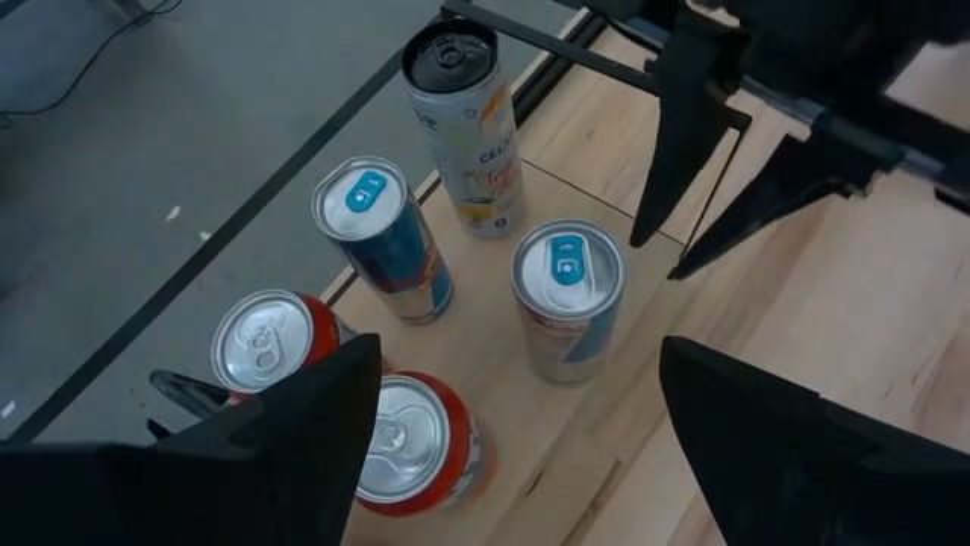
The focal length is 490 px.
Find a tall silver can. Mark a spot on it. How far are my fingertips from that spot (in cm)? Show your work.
Where the fingertips would meet: at (533, 363), depth ≈ 11.0 cm
Tall silver can: at (452, 75), depth ≈ 25.9 cm
Ahead = object depth - fingertip depth = 25.9 - 11.0 = 14.9 cm
Right of the fingertips ≈ -2.9 cm
Down from the fingertips ≈ -12.6 cm
Straight-line distance = √(ahead² + right² + down²) = √(14.9² + (-2.9)² + (-12.6)²) = 19.7 cm
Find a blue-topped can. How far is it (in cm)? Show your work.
Position in the image: (369, 217)
Opposite edges: (354, 269), (421, 214)
Apparent size = √((421 - 354)² + (269 - 214)²) = 87 px
Actual size ≈ 4.9 cm
Distance = focal length · actual size / apparent size = 490 · 4.9 / 87 = 27.6 cm
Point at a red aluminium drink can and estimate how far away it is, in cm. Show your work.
Position in the image: (429, 463)
Opposite edges: (417, 513), (446, 387)
Apparent size = √((446 - 417)² + (513 - 387)²) = 129 px
Actual size ≈ 5.5 cm
Distance = focal length · actual size / apparent size = 490 · 5.5 / 129 = 20.9 cm
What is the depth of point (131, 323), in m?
1.48
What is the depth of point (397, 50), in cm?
181.2
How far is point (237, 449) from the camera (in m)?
0.06
